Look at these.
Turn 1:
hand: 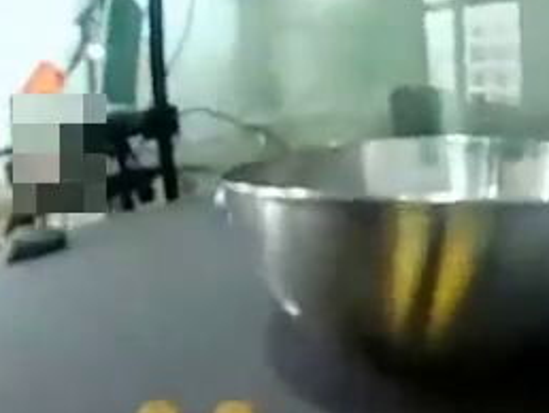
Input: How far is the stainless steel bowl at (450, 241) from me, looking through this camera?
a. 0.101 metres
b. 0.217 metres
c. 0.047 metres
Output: a
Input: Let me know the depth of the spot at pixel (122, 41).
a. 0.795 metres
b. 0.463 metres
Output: a
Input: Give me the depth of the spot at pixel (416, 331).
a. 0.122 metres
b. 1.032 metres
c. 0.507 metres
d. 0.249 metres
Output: a
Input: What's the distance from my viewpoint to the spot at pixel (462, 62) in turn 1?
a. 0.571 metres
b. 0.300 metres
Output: a
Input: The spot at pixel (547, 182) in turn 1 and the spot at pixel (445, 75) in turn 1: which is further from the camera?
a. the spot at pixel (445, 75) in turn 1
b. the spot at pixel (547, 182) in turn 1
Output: a
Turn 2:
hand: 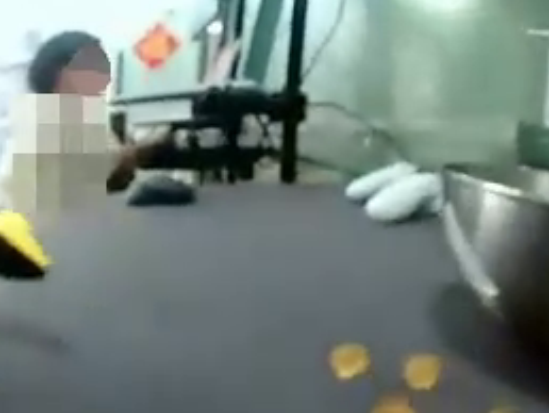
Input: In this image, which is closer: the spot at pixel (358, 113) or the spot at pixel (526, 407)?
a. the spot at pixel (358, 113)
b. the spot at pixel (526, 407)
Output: b
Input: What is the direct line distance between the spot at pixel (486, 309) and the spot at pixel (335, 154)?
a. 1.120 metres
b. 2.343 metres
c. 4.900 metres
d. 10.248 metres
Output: a
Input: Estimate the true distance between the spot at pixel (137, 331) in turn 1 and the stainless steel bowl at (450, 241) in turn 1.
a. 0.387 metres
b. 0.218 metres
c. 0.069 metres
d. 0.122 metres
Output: b
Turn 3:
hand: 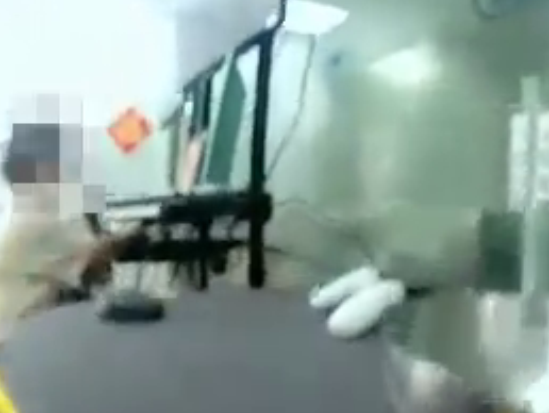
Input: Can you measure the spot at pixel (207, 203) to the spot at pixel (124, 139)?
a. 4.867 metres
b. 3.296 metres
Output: b
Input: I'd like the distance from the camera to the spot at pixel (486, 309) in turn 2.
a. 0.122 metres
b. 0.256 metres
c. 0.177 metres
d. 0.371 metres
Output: b
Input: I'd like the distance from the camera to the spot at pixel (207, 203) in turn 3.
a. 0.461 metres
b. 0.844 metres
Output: b
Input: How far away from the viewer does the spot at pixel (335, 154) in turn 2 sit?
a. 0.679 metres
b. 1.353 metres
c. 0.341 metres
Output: b
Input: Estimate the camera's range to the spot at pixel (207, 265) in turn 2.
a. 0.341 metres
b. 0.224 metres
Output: a
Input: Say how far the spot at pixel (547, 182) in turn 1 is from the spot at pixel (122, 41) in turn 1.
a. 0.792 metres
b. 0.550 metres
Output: a
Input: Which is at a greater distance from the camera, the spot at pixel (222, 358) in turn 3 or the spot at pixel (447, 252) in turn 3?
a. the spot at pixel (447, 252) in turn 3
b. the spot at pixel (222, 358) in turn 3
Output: a
